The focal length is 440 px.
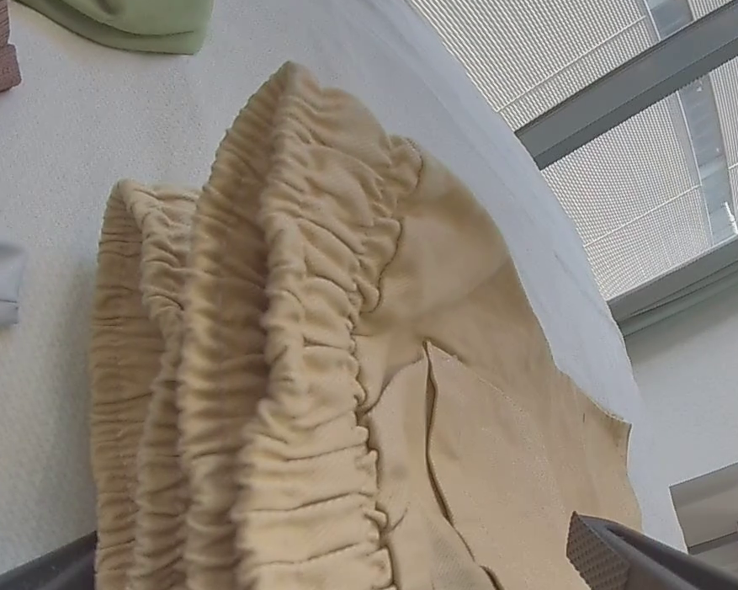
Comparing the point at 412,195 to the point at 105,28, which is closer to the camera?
the point at 412,195

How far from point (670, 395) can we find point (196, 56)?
2.156 meters

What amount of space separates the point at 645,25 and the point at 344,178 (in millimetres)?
1595

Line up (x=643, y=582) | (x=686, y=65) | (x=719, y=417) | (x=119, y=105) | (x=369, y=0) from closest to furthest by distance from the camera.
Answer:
(x=643, y=582), (x=119, y=105), (x=369, y=0), (x=686, y=65), (x=719, y=417)

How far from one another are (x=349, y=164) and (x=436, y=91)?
482mm

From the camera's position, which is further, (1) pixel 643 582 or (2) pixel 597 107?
(2) pixel 597 107

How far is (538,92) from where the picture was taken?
4.317 ft

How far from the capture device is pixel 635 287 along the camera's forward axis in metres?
1.832

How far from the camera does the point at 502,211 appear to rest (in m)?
0.457

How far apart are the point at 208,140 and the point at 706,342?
2.199m

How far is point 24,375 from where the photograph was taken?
2.68 inches

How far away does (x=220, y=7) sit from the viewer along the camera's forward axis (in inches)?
7.21

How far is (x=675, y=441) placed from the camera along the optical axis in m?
1.604

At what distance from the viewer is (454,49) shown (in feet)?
3.897

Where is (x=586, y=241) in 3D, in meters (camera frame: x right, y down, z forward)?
(0.899, -0.227, 1.695)

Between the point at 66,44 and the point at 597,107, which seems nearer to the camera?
the point at 66,44

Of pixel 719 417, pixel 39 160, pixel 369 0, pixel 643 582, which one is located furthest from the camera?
pixel 719 417

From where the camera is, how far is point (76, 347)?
0.080 metres

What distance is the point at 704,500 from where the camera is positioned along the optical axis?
5.755 ft

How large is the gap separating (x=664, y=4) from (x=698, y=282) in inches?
46.29

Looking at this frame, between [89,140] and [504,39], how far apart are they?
4.505ft

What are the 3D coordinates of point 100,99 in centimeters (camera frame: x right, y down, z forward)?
(-7.9, -5.8, 10.9)

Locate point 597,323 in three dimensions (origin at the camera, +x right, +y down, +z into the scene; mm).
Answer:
(443, 53, 789)
